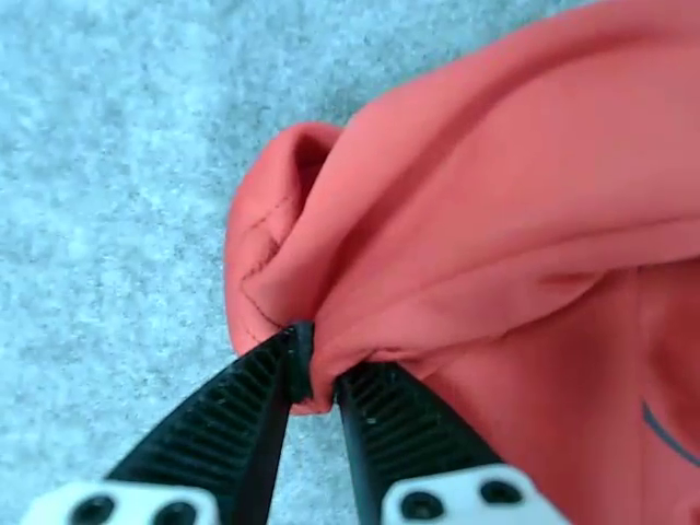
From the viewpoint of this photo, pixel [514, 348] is 13cm away.
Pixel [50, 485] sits 14cm from the camera.
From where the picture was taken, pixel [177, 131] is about 12cm away.
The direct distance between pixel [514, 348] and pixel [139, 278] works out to 10cm.
